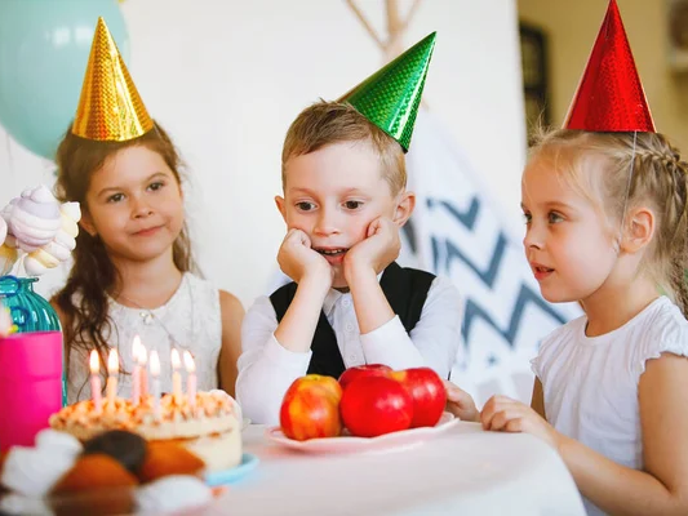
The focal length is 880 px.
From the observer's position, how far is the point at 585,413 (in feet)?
4.18

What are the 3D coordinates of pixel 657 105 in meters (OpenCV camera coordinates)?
(2.30, -1.12, 6.43)

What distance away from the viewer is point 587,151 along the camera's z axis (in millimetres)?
1324

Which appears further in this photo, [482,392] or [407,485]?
[482,392]

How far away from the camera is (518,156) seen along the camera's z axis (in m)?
3.13

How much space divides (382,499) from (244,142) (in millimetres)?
2058

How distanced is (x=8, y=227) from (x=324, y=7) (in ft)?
6.05

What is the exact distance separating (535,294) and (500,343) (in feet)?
0.61

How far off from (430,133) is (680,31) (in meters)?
4.53

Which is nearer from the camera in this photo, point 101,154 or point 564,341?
point 564,341

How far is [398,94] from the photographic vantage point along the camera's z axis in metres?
1.57

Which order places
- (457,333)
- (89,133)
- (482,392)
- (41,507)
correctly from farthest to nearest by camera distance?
(482,392) → (89,133) → (457,333) → (41,507)

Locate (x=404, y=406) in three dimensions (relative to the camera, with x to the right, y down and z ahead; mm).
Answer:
(65, 159, 934)

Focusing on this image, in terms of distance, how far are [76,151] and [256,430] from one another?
110 centimetres

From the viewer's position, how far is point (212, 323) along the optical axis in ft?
6.81

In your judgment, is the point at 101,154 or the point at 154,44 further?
the point at 154,44

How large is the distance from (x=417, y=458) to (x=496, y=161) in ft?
7.68

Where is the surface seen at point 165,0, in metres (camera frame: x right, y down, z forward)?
(-0.52, -0.75, 2.57)

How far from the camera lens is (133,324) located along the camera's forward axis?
2.01 m

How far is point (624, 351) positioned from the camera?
124 centimetres

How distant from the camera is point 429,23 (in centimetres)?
301

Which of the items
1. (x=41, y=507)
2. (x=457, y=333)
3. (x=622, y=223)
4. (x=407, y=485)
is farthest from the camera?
(x=457, y=333)

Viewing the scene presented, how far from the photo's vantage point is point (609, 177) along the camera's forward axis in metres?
1.31
